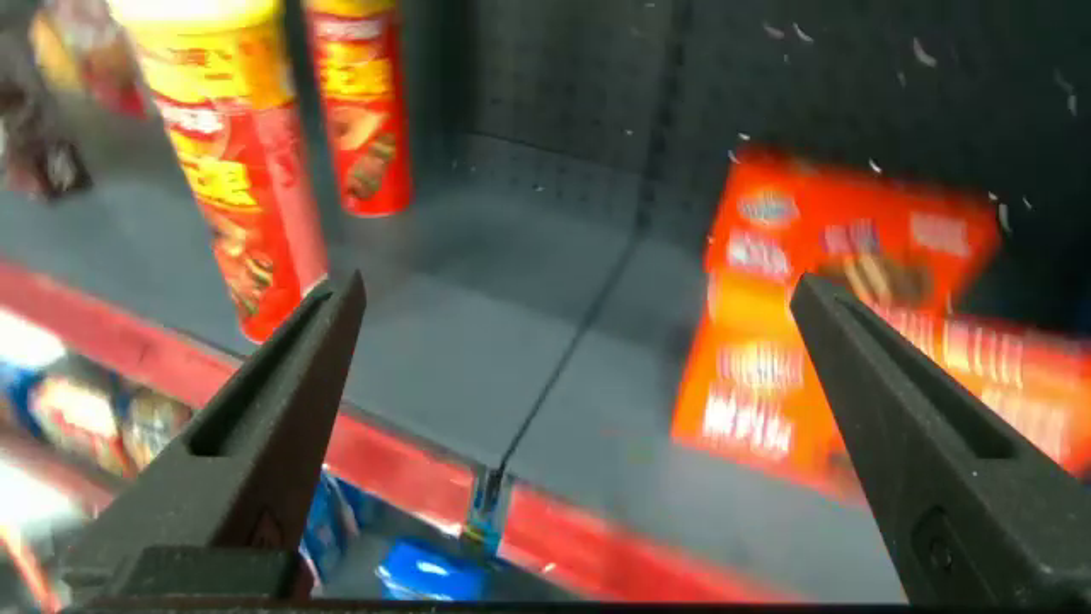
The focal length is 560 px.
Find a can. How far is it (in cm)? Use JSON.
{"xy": [372, 185], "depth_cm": 51.8}
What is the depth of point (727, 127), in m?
0.494
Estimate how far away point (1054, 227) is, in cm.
44.0
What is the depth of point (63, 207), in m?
0.504
